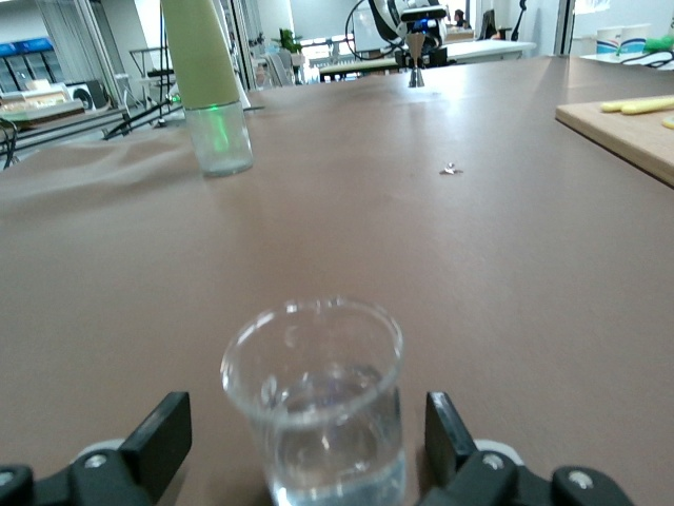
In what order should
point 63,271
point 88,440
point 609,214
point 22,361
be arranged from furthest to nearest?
point 63,271 → point 609,214 → point 22,361 → point 88,440

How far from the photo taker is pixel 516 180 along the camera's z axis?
1.235ft

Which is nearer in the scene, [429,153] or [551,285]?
[551,285]

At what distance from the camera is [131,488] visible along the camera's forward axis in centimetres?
8.6

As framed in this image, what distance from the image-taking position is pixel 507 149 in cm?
47.2

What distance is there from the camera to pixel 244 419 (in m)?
0.167

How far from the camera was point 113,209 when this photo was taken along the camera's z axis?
44.9 centimetres

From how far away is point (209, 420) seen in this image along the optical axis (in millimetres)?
170

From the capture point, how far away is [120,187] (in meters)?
0.527

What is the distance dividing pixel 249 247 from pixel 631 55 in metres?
1.332

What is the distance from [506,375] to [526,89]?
85.6cm

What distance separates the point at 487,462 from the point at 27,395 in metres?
0.211

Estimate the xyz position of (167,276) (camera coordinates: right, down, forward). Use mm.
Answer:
(-123, 16, 291)

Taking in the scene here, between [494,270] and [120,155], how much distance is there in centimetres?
69.9

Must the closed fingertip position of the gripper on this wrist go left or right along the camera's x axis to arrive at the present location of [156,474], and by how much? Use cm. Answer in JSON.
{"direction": "left", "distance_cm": 4.4}

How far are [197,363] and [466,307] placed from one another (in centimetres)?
14.2

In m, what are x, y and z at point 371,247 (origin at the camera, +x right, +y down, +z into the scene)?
(0.023, -0.005, 0.293)

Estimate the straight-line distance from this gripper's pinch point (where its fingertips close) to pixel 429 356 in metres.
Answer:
0.059

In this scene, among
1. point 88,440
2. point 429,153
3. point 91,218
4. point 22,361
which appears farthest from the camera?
point 429,153

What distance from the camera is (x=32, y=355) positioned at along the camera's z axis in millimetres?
225

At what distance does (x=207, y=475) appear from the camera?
0.147m

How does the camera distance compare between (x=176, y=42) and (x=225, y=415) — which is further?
(x=176, y=42)

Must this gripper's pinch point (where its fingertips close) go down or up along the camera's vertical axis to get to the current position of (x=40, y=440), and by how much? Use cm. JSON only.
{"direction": "down", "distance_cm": 1.9}

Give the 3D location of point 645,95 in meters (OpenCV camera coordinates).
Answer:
(0.493, -0.257, 0.652)

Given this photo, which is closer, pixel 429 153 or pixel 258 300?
pixel 258 300

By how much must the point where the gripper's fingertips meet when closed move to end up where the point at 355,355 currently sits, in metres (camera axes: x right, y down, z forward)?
(0.018, -0.012, 0.030)

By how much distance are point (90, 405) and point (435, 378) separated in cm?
15.7
